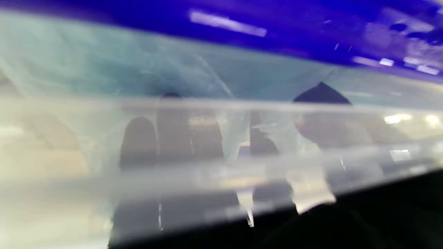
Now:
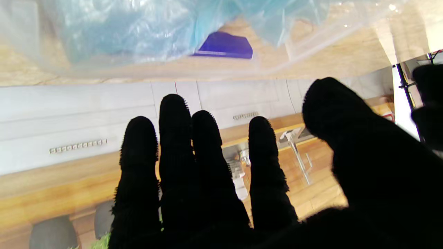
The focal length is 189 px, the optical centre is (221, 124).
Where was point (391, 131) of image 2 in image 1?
on the gripper
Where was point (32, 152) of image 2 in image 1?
out of view
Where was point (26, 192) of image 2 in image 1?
out of view
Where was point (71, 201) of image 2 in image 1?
out of view
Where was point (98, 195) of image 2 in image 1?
out of view
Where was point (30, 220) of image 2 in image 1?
out of view
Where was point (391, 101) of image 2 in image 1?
out of view
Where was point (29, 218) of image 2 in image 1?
out of view
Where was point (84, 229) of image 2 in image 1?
out of view
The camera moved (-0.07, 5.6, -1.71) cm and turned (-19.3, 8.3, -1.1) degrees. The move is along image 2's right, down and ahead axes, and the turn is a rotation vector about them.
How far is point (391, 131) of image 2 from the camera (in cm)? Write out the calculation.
Same point in image 1: it moves with the camera, so can't triangulate
Estimated depth ~ 5.6 cm
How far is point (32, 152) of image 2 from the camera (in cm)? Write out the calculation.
Same point in image 1: out of view, so can't triangulate
Estimated depth ~ 29.1 cm
